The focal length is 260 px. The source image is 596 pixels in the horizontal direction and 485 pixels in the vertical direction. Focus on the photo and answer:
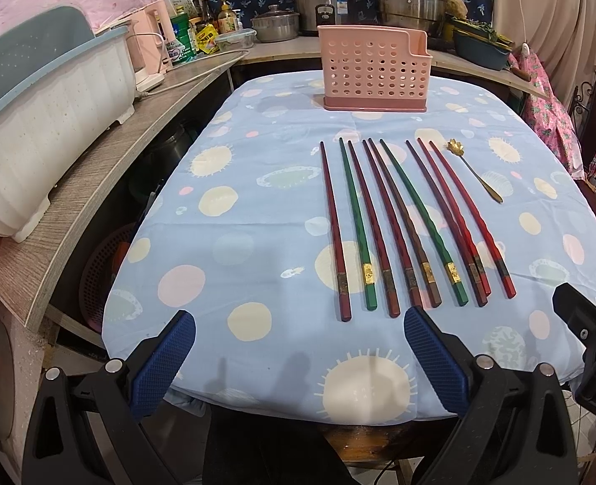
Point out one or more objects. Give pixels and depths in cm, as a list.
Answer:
- pink perforated utensil holder (374, 69): 32.2 cm
- blue spotted tablecloth (255, 222): 25.6 cm
- small gold spoon (475, 172): 26.8 cm
- wooden counter (88, 197): 22.5 cm

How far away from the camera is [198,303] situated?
208 millimetres

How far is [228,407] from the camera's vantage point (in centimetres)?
16.6

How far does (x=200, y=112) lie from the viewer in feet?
2.149

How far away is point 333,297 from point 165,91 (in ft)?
1.725

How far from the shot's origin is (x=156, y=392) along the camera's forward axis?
0.068 meters

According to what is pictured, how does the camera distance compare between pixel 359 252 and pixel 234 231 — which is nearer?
pixel 359 252

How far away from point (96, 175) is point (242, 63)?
1.890 feet

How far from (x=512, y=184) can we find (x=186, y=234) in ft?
1.352

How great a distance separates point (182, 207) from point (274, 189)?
4.43 inches

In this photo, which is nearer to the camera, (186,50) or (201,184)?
(201,184)

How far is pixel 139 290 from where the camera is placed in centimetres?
22.0

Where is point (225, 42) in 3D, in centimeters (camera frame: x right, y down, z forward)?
(-25.0, -68.2, 66.0)

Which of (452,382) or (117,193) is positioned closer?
(452,382)

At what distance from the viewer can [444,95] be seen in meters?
0.419

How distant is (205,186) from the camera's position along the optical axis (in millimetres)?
301

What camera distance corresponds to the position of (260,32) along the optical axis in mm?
715

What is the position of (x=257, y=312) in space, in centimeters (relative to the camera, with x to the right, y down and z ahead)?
(-3.2, 5.6, 19.8)
